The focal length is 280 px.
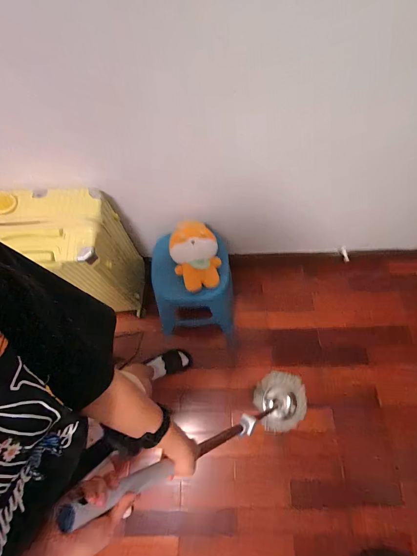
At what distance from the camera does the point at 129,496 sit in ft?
1.309

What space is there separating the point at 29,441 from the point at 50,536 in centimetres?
17.0

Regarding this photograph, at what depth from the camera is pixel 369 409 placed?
4.213 feet

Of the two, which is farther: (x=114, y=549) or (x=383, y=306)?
(x=383, y=306)

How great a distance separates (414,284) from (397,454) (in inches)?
33.41

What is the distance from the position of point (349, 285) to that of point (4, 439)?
1707 millimetres

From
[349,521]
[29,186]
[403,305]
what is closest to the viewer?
[29,186]

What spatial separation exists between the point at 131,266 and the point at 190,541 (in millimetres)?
1236

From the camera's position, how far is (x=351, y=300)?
5.371 ft

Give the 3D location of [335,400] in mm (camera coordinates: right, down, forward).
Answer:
(599, 578, 1318)

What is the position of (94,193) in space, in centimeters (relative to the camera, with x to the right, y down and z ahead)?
(-38.0, -28.2, 93.4)

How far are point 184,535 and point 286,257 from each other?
1446mm

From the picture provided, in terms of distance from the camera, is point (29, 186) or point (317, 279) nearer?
point (29, 186)

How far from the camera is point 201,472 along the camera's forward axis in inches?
48.02

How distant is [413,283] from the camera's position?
1509 mm

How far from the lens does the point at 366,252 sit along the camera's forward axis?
151.0cm

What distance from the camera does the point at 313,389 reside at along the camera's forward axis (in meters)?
1.306

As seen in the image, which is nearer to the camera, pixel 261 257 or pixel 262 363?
pixel 262 363

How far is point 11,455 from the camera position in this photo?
234 millimetres

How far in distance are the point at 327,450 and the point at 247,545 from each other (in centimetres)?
52.6

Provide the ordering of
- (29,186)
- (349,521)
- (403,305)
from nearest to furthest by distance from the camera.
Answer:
(29,186) < (349,521) < (403,305)

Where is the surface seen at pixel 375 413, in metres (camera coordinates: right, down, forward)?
(0.762, 0.617, 1.269)

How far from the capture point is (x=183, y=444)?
1.610 feet
